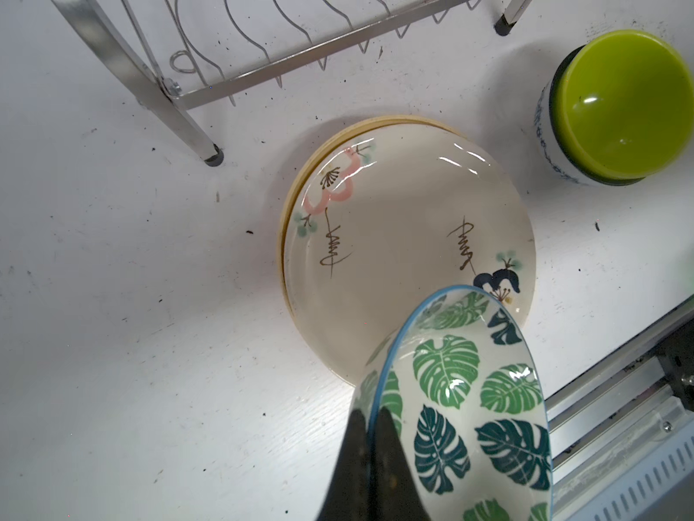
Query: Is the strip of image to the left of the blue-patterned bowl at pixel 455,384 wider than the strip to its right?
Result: yes
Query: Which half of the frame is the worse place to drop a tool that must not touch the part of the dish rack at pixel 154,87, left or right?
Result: left
